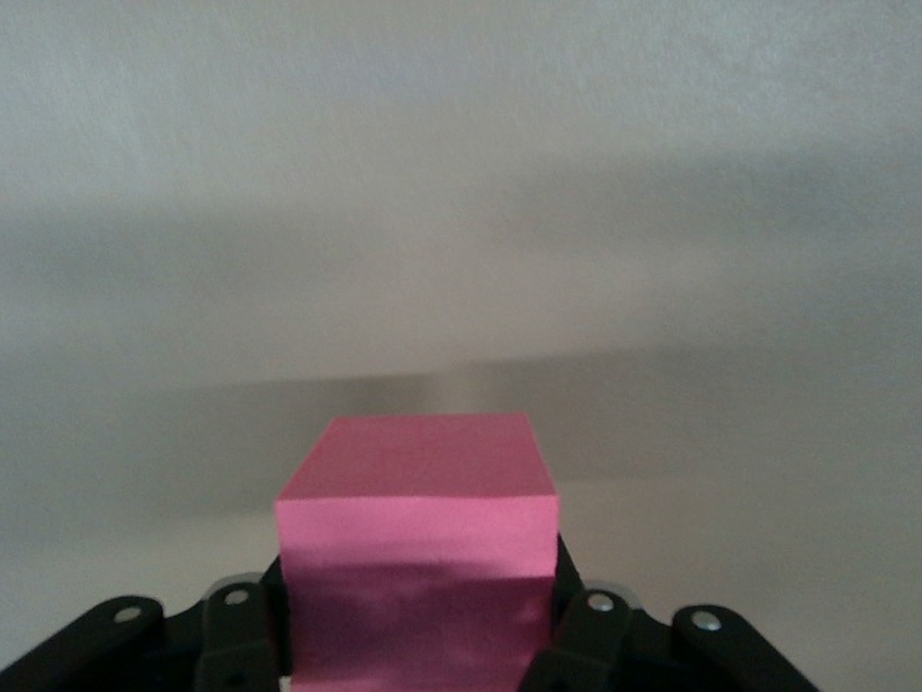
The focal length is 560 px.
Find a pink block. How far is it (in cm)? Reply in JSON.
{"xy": [418, 519], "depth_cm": 11.6}
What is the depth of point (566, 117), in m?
0.204
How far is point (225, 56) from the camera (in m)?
0.193
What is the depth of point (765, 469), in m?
0.259
